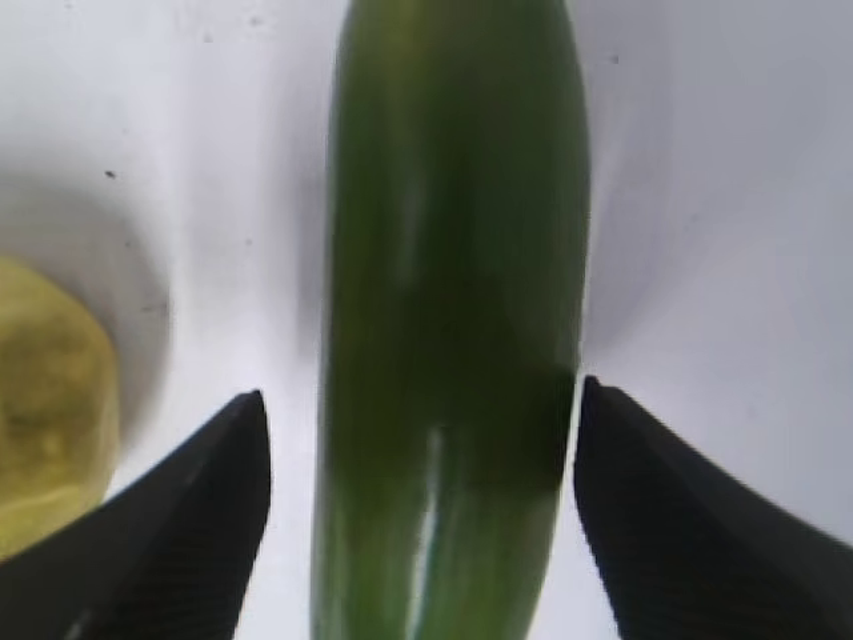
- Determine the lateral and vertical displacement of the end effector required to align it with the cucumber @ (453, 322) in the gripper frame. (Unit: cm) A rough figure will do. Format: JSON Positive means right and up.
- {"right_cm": 0, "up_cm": 3}
